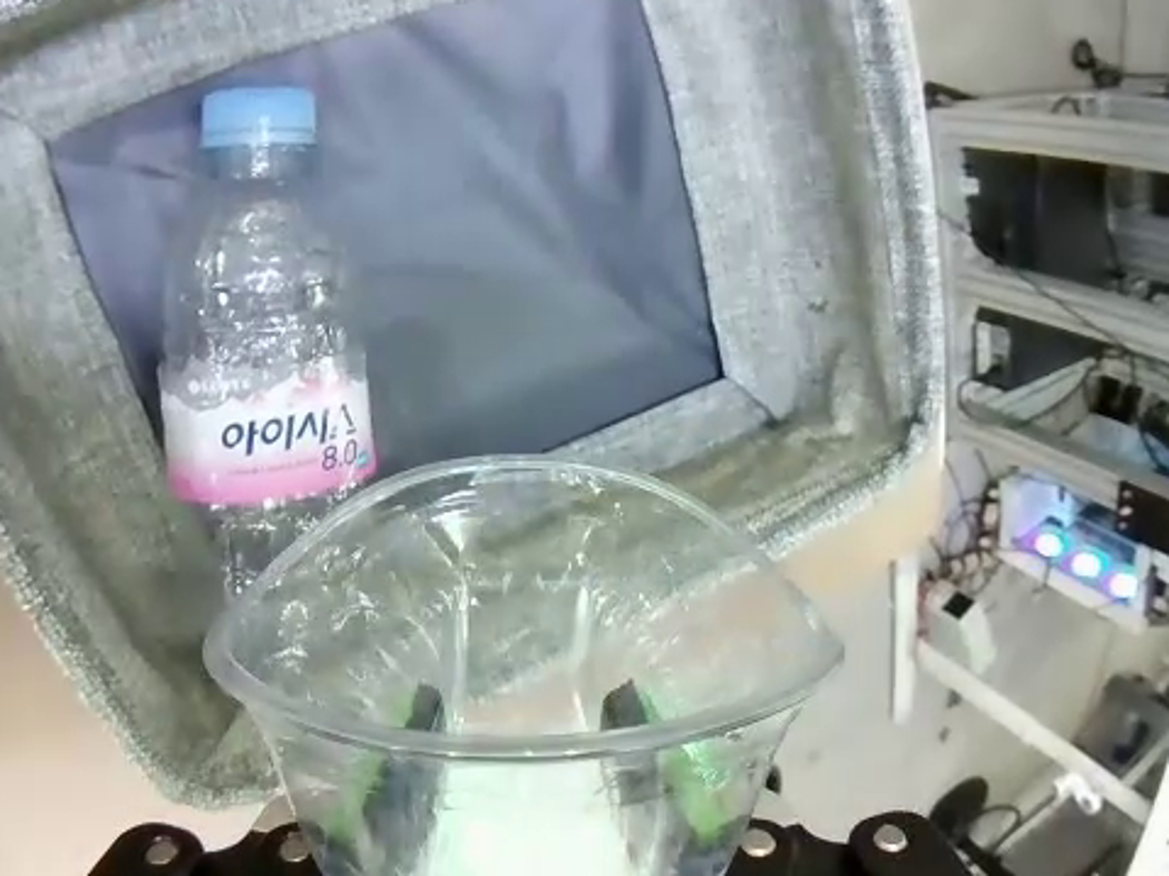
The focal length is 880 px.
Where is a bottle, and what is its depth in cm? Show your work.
Location: (264, 406)
Endpoints: (164, 350), (351, 326)
Apparent size = √((351 − 164)² + (350 − 326)²) = 189 px
Real size ≈ 5.3 cm
Depth = focal length × real size ÷ apparent size = 880 × 5.3 ÷ 189 = 24.7 cm
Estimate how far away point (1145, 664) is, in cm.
267.4
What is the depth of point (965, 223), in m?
1.31
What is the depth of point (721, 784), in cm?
9.0
